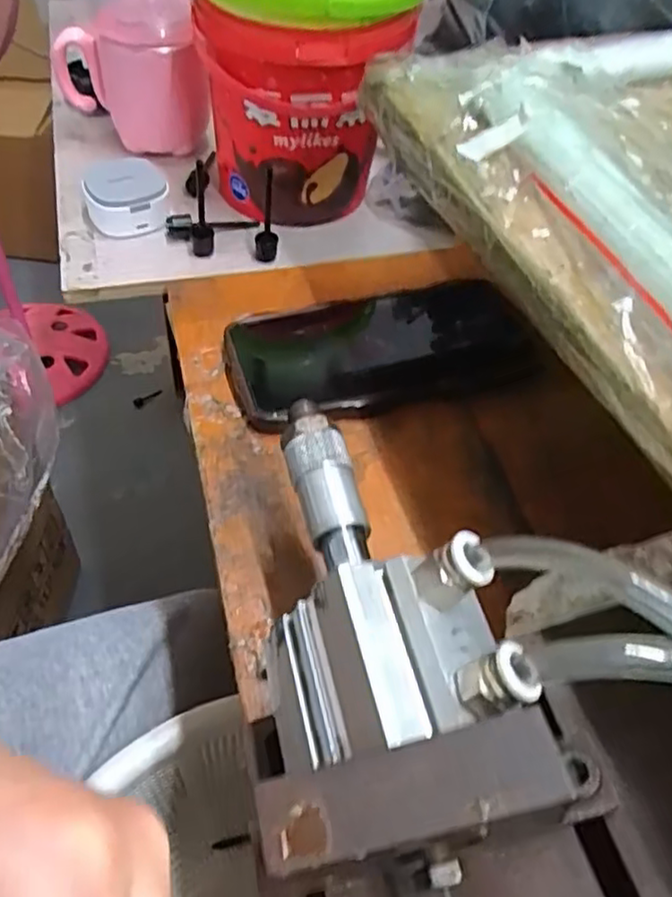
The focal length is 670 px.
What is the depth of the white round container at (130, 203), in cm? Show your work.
Edge pixels: (81, 192), (169, 192)
Real size ≈ 6.0 cm
Apparent size = 169 − 81 = 88 px
Distance from the camera = focal length × real size / apparent size = 670 × 6.0 / 88 = 45.7 cm
